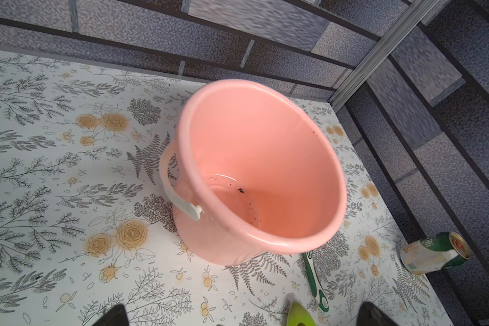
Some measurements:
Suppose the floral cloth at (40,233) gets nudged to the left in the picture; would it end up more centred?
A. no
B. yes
A
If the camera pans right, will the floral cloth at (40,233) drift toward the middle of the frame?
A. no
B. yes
A
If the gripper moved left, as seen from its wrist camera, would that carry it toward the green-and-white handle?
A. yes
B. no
B
